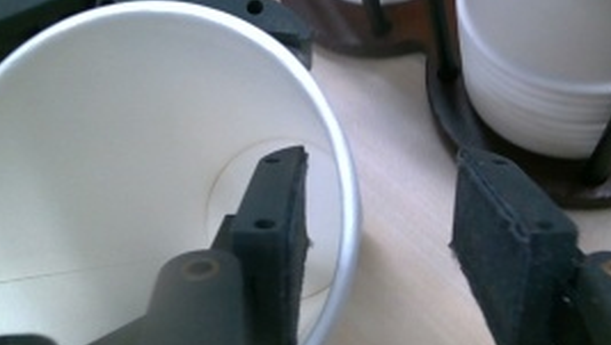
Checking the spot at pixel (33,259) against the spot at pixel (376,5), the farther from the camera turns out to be the spot at pixel (376,5).
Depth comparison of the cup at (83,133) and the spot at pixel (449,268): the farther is the spot at pixel (449,268).
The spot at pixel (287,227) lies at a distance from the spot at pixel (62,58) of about 5.7 centimetres.
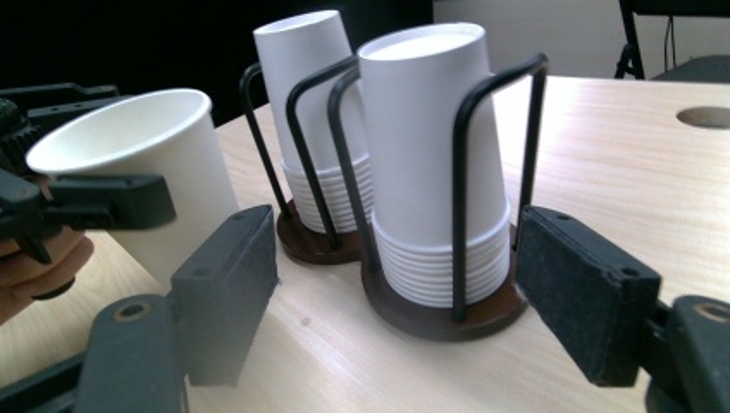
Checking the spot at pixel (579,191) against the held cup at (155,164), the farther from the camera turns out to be the spot at pixel (579,191).
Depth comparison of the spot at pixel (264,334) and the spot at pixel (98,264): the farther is the spot at pixel (98,264).
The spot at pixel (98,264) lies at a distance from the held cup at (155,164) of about 24.7 centimetres.
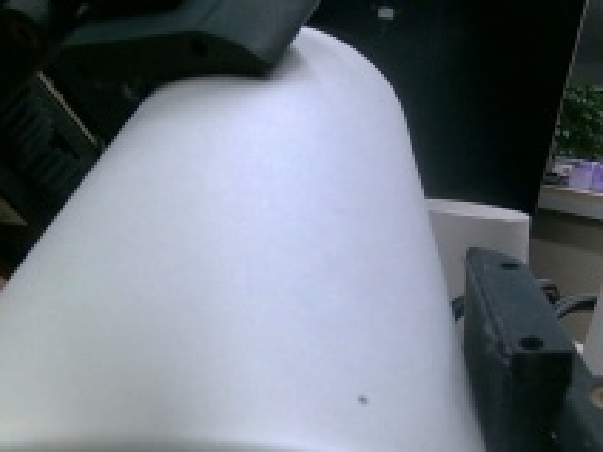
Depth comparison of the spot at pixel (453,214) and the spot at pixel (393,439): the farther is the spot at pixel (453,214).
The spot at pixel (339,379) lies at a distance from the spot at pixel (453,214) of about 18.3 centimetres.
